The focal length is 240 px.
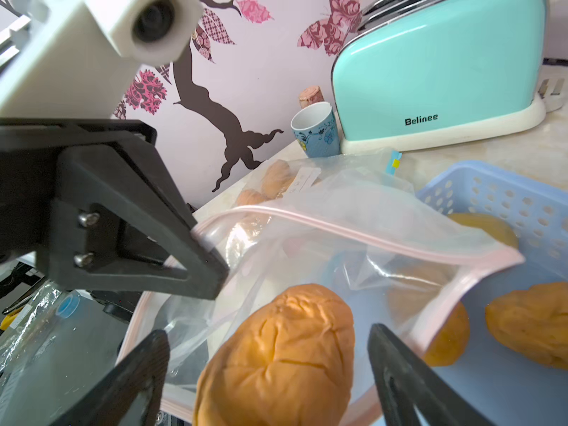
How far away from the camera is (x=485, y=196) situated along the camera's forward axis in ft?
0.893

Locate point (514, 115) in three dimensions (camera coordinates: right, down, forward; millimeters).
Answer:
(311, -123, 340)

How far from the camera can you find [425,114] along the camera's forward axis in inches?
14.58

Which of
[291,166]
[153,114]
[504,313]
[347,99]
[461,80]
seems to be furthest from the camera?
[153,114]

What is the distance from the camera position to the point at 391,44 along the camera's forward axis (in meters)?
0.321

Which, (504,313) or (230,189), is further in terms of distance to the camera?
(230,189)

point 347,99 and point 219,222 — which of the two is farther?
point 347,99

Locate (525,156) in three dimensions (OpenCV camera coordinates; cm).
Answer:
(32.0, -7.1, 33.7)

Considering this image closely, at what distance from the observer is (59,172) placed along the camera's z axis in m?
0.089

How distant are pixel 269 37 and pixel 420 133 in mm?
381

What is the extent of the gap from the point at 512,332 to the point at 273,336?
0.708ft

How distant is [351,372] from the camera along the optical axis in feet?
0.326

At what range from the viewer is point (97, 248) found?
0.108 meters

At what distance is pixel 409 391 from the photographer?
79 mm

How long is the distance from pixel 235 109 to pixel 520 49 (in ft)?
1.638

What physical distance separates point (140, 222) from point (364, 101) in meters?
0.386

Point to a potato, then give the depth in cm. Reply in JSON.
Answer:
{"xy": [276, 365], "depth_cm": 8.9}

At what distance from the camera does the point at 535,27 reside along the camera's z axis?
0.276 metres
